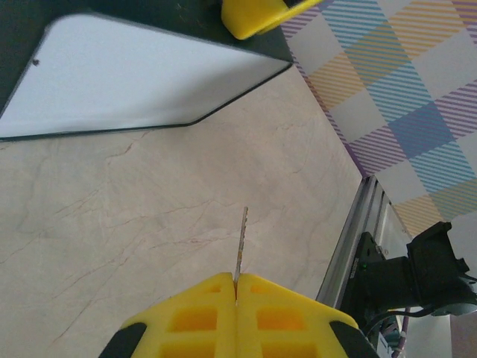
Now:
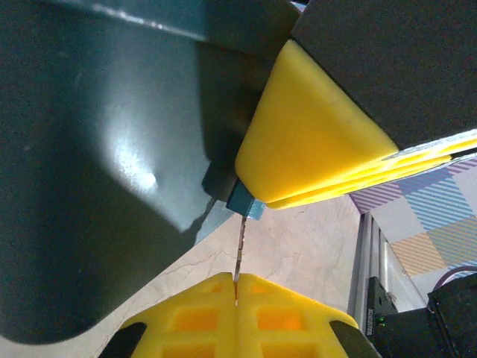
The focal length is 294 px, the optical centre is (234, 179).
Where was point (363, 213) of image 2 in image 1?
[368, 176]
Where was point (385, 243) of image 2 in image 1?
[387, 204]
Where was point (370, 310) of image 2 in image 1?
[356, 259]
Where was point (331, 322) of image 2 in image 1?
on the gripper
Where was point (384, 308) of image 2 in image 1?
[372, 258]
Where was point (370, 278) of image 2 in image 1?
[362, 233]
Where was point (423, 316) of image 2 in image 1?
[400, 262]
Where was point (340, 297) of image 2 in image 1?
[327, 245]
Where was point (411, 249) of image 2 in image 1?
[413, 210]
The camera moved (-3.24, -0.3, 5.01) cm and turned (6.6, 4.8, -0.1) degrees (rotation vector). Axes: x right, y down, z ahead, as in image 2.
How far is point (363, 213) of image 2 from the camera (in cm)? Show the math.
Same point in image 1: (368, 176)
Lens distortion: small
Without the rotation = (368, 176) rotated by (-6.6, -4.8, 0.1) degrees = (340, 210)
Parallax in x = 340 - 363 = -23 px
Pixels from centre = 340 - 234 = 106 px
Depth = (focal length * move right - pixels from centre * move ahead) / parallax = (294 * (-3.24) - 106 * 5.01) / (-23) = (-952.56 - 531.06) / (-23) = -1483.62 / (-23) = 64.5 cm
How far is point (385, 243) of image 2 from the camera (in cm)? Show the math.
Same point in image 1: (387, 204)
Lens distortion: small
Without the rotation = (387, 204) rotated by (-6.6, -4.8, 0.1) degrees = (359, 237)
Parallax in x = 359 - 385 = -26 px
Pixels from centre = 359 - 234 = 125 px
Depth = (focal length * move right - pixels from centre * move ahead) / parallax = (294 * (-3.24) - 125 * 5.01) / (-26) = (-952.56 - 626.25) / (-26) = -1578.81 / (-26) = 60.7 cm
